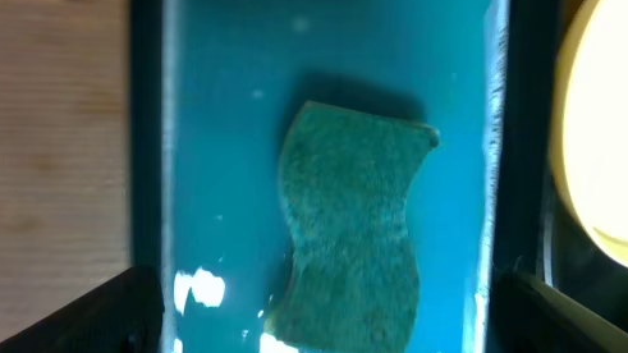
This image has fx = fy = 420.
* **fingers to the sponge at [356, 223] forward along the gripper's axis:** 87 mm.
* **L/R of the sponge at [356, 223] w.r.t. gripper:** Right.
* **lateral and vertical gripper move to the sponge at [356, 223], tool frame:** Right: 14 mm, then down: 48 mm.
